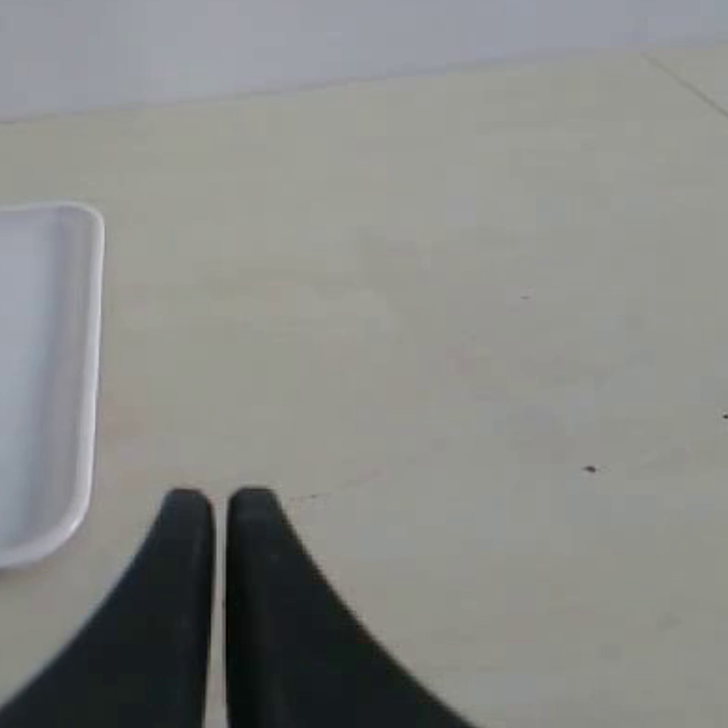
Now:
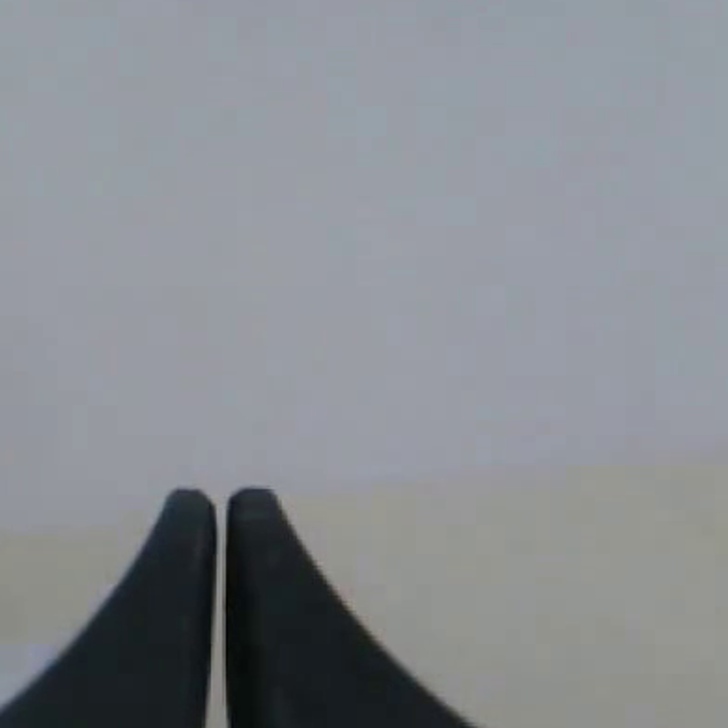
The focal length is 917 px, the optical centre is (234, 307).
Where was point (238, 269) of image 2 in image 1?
out of view
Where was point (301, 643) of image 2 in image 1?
on the gripper
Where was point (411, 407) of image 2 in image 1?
[410, 21]
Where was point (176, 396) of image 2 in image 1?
[149, 9]
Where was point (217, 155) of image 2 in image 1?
out of view
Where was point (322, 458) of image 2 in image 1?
[309, 80]
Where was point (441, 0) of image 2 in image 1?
out of view
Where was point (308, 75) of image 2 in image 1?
out of view
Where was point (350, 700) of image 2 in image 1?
on the gripper
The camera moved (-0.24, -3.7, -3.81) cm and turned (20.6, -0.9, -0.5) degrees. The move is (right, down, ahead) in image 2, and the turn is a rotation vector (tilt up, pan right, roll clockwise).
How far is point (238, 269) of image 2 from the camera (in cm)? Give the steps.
In image 1: out of view, so can't triangulate
Estimated depth ≈ 66.1 cm
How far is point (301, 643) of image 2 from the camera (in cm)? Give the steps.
In image 1: it moves with the camera, so can't triangulate
Estimated depth ≈ 8.1 cm
